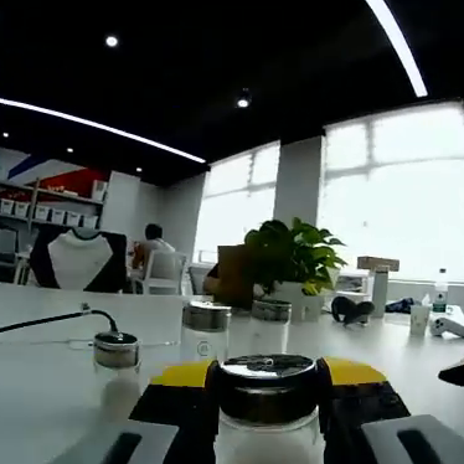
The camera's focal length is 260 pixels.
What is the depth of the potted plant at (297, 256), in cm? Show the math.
Actual size ≈ 30.4 cm
Edges: (252, 267), (332, 248)
Size in the image = √((332 - 252)² + (267 - 248)²) = 82 px
Distance from the camera = focal length × actual size / size in the image = 260 × 30.4 / 82 = 96.4 cm
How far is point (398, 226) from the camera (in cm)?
220.2
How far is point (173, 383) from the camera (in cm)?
8.1
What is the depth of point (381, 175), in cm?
238.3
